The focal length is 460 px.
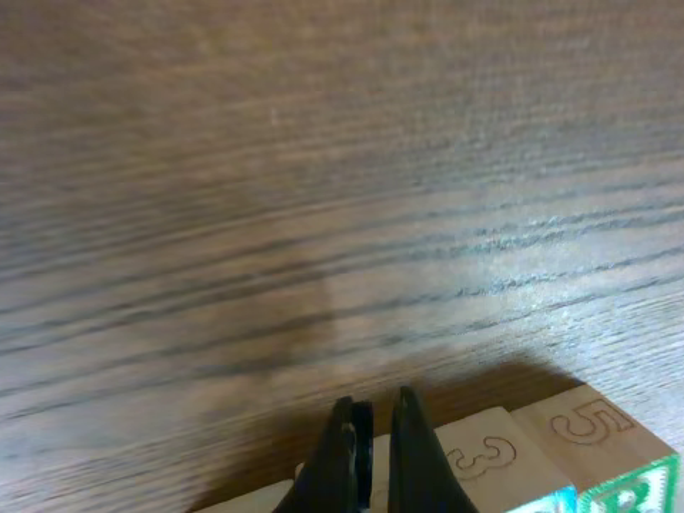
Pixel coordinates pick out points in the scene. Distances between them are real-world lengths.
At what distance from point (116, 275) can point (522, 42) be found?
98mm

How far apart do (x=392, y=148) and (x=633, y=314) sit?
9.3 centimetres

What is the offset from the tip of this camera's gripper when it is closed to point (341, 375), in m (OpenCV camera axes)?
(-0.004, -0.005, 0.019)

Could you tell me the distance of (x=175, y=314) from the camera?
0.10m

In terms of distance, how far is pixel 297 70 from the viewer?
89 mm

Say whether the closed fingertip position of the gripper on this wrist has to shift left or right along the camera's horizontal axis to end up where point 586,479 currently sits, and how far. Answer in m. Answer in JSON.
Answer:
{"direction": "right", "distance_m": 0.055}

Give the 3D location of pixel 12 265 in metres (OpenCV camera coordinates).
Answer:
(-0.061, 0.002, 0.088)

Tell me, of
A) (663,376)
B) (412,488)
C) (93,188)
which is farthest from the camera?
(663,376)

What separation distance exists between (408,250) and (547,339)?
2.09 inches

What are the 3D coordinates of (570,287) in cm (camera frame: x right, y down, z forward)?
(6.3, 0.8, 12.3)

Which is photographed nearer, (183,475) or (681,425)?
(183,475)

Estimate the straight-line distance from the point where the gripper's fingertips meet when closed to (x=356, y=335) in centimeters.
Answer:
2.2

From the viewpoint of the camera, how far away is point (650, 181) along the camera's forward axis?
0.391 feet

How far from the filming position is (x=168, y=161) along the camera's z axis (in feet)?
0.29

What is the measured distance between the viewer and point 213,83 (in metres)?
0.09

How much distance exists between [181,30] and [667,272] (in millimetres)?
141

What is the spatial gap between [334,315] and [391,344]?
1.7 centimetres

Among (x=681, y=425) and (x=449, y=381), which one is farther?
(x=681, y=425)

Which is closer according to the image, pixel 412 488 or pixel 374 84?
pixel 412 488

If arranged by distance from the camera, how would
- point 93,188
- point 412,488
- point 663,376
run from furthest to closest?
point 663,376 → point 93,188 → point 412,488

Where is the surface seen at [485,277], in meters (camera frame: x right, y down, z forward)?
(0.036, 0.005, 0.115)

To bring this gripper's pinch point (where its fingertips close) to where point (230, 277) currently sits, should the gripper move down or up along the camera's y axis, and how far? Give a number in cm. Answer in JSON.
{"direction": "up", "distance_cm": 3.0}

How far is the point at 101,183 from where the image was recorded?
0.286 feet

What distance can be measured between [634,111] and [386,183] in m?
0.07

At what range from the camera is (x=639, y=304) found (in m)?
0.13

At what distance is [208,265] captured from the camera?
97 millimetres

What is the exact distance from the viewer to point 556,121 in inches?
4.20
